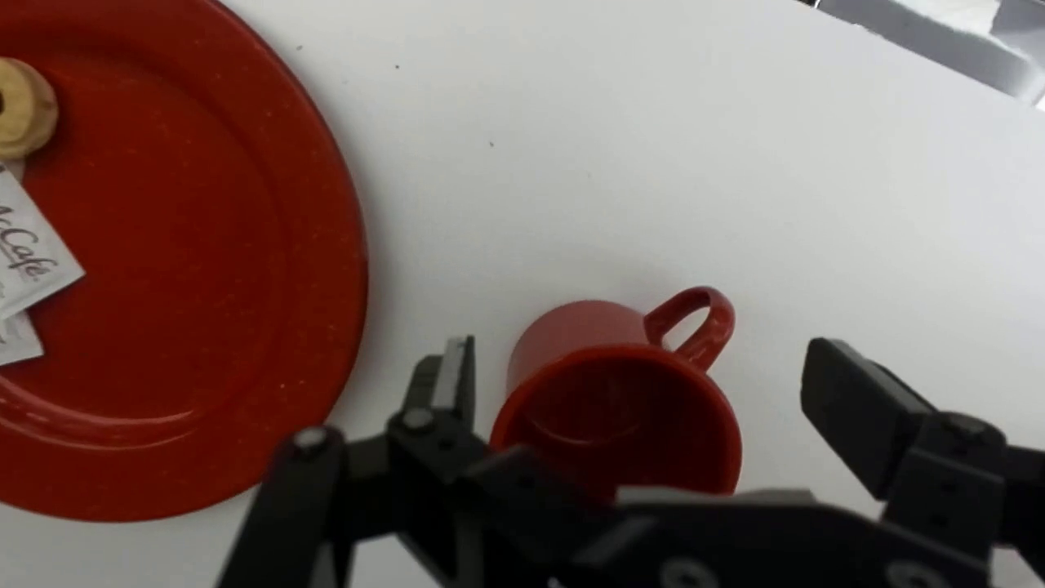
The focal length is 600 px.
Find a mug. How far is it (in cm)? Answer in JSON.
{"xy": [616, 399], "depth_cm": 29.9}
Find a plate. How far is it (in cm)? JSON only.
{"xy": [196, 244], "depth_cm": 27.6}
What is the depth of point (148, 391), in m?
0.293
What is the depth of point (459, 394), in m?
0.130
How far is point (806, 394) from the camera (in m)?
0.160
